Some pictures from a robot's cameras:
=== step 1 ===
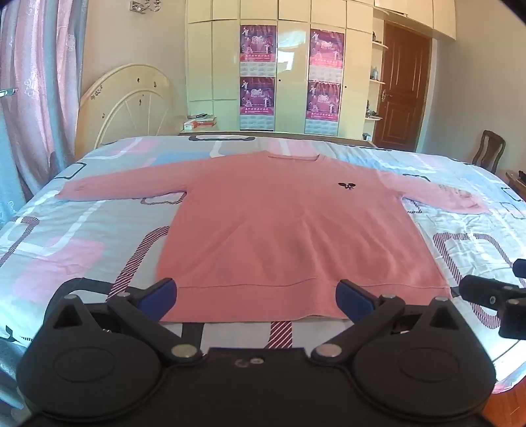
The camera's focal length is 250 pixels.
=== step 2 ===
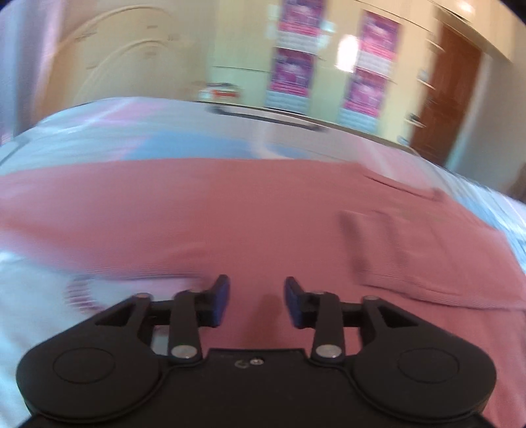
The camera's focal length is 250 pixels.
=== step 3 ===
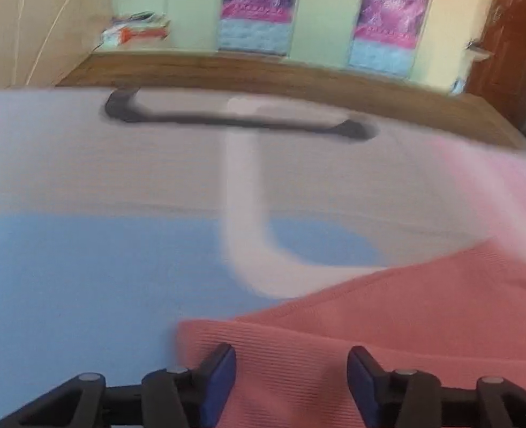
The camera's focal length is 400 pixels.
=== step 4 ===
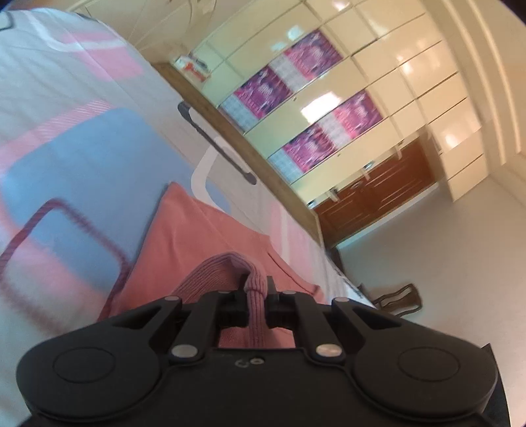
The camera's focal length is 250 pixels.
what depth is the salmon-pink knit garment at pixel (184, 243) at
~27.6cm

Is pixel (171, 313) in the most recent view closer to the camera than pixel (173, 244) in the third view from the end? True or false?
True

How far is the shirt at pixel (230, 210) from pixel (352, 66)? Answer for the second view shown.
~233.0cm

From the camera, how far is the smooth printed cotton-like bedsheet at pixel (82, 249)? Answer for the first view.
~37.9cm

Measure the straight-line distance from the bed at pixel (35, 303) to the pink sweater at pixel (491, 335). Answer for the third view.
~23.5cm

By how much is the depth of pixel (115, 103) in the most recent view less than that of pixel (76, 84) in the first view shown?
41.0cm

